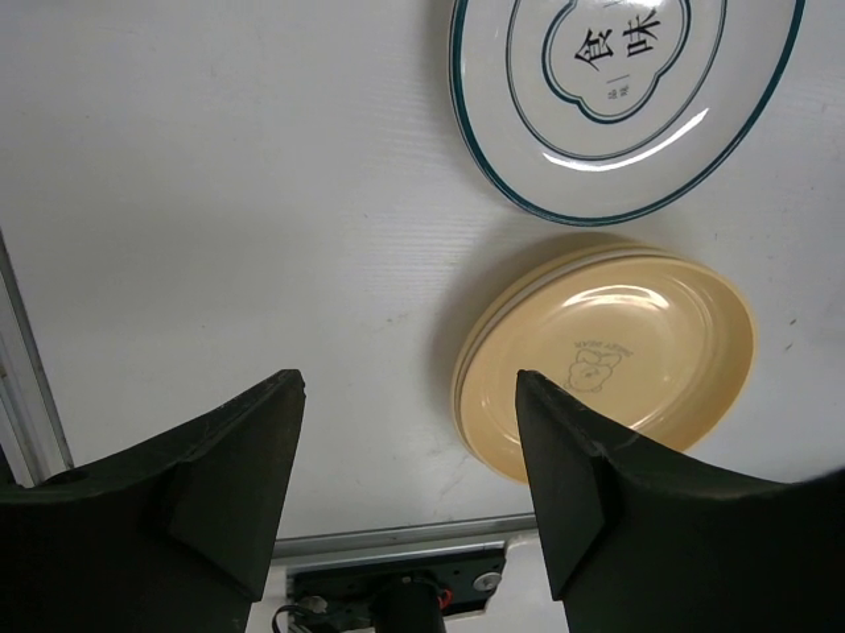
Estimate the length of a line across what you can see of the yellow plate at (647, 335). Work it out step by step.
Real size ≈ 19.8 cm
Edge pixels: (460, 392), (754, 333)
Size in the image = √((754 - 460)² + (392 - 333)²) = 300 px
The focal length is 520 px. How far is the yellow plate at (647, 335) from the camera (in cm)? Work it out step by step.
Distance = focal length × real size / size in the image = 520 × 19.8 / 300 = 34.3 cm
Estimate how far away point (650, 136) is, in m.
0.288
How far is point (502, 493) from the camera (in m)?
0.446
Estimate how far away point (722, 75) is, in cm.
27.8
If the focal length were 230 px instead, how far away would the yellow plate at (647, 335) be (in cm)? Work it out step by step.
Distance = focal length × real size / size in the image = 230 × 19.8 / 300 = 15.2 cm
